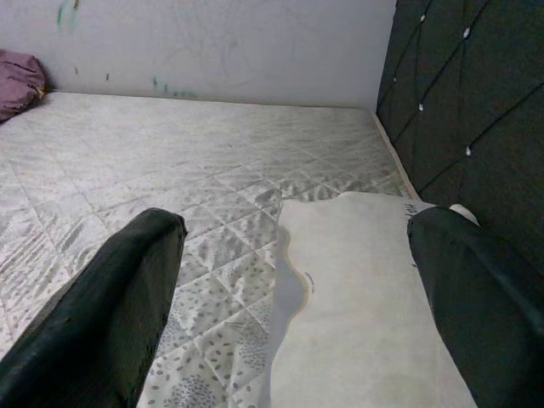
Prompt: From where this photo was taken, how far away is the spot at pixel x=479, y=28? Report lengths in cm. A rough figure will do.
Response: About 59 cm.

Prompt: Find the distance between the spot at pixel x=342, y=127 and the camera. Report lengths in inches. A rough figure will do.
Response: About 45 in.

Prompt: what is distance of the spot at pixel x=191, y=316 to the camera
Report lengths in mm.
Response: About 537 mm.

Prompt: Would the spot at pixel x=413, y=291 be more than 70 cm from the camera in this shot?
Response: No.

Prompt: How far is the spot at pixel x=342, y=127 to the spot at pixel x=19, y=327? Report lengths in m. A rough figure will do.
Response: About 0.96 m.

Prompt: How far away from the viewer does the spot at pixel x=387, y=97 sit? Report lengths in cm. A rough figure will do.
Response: About 112 cm.

